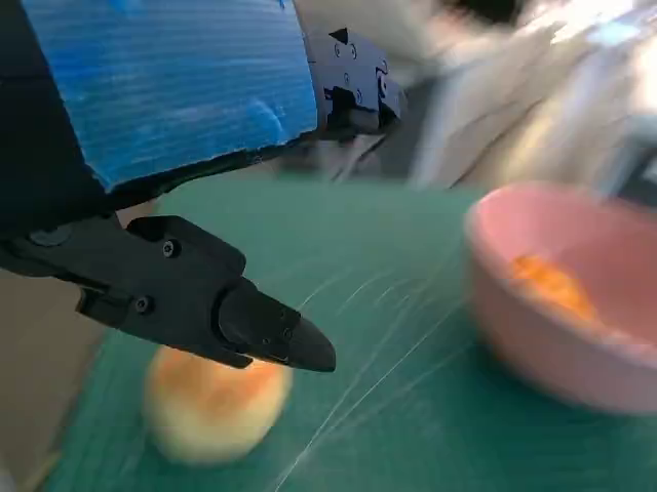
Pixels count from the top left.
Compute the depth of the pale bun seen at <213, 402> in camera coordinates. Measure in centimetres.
19.2 cm
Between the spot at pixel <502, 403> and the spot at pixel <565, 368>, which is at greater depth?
The spot at pixel <502, 403>
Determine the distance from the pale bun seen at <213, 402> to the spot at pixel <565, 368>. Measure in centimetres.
19.0 cm
